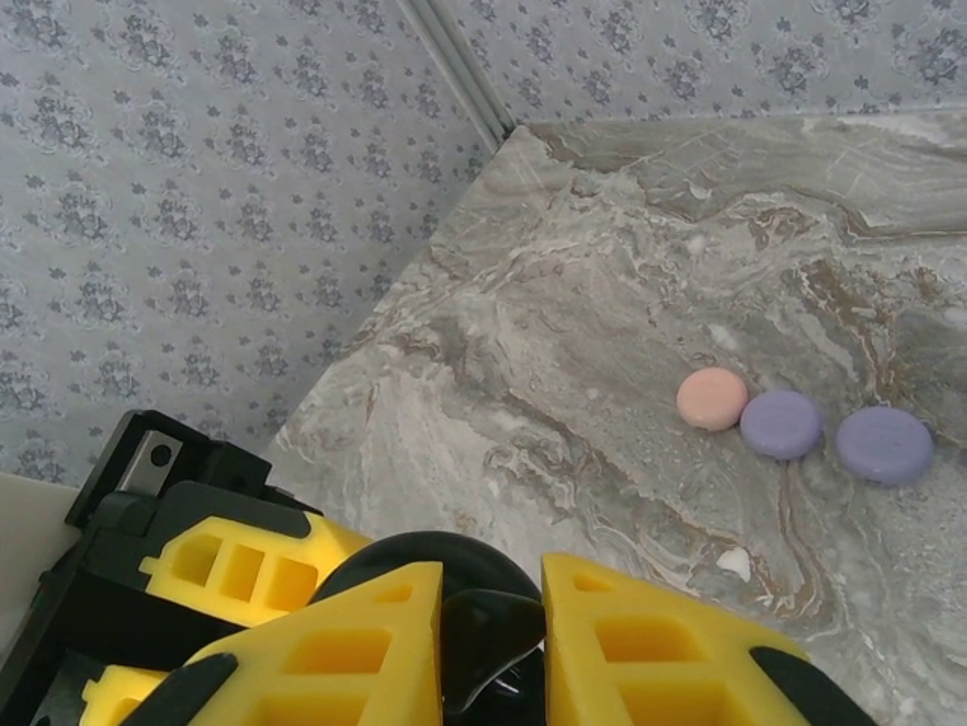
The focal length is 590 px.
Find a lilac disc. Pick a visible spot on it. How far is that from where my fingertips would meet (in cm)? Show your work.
Where the fingertips would meet: at (492, 587), depth ≈ 9.3 cm
Lilac disc: at (780, 424), depth ≈ 38.7 cm
Forward = object depth − fingertip depth = 38.7 − 9.3 = 29.4 cm
Right of the fingertips ≈ 19.4 cm
Down from the fingertips ≈ 0.5 cm
Straight-line distance = √(forward² + right² + down²) = √(29.4² + 19.4² + 0.5²) = 35.2 cm
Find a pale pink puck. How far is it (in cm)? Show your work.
Location: (713, 394)
Edge pixels: (677, 399), (747, 399)
Size in pixels = 747 − 677 = 70 px
True size ≈ 4.8 cm
Depth = focal length × true size / size in pixels = 590 × 4.8 / 70 = 40.5 cm
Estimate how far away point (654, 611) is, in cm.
7.2
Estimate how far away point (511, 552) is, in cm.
45.8
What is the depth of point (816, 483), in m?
0.374
